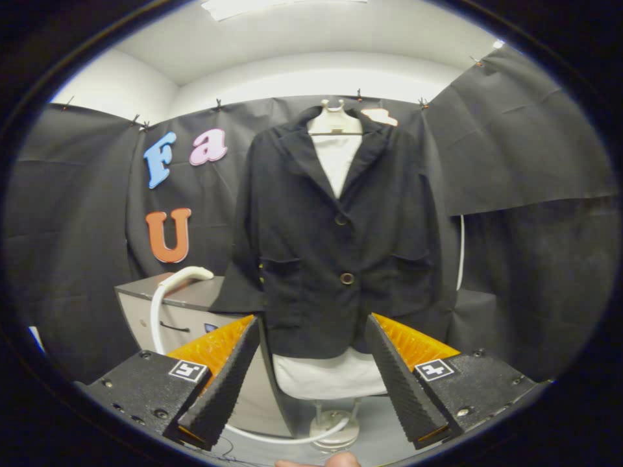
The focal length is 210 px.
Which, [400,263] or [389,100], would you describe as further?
[389,100]

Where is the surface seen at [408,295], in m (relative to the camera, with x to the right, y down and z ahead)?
(0.191, 0.140, 0.364)

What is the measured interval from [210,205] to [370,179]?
0.746 m

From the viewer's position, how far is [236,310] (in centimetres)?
37.9

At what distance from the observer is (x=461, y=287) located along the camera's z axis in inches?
32.90

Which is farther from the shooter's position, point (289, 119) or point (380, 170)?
point (289, 119)

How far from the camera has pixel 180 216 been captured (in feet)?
2.839

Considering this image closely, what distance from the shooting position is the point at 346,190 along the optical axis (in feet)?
1.293

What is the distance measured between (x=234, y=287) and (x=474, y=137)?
1.021 metres

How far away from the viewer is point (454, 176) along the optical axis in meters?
0.750

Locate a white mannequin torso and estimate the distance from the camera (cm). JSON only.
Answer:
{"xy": [337, 379], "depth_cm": 33.5}

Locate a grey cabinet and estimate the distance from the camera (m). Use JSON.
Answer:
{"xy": [193, 296], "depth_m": 0.457}

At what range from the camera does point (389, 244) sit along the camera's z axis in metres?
0.379

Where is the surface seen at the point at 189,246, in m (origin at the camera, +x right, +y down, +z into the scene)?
(-0.576, 0.066, 0.869)

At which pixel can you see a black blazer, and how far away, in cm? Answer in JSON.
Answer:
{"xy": [335, 246], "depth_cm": 38.4}

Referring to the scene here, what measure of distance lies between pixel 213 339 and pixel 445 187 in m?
1.066

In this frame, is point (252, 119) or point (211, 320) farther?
point (252, 119)

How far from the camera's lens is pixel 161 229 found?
0.862m

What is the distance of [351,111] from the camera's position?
0.467 meters
